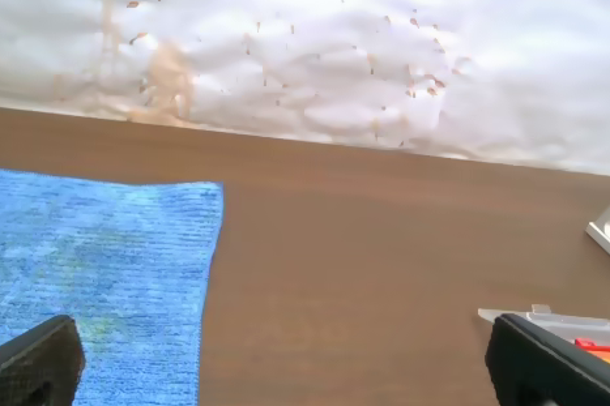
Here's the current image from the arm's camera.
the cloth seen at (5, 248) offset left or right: left: 9.4 inches
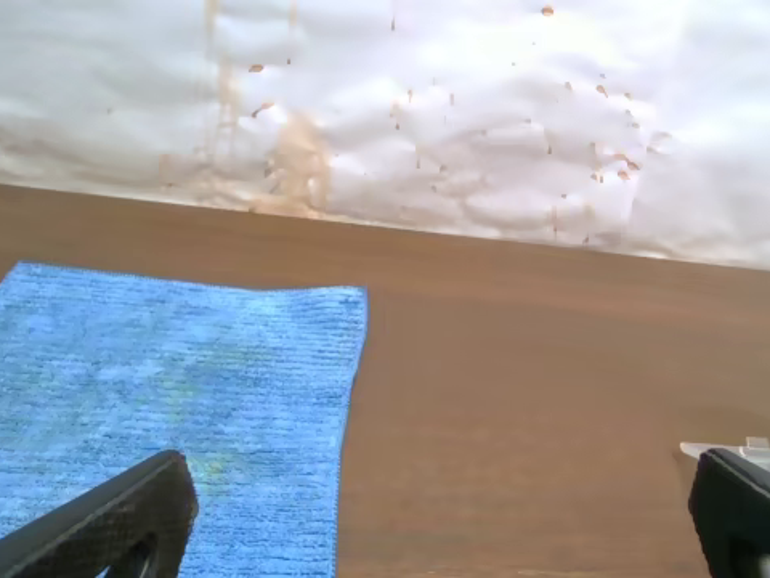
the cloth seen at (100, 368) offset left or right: left: 9.4 inches
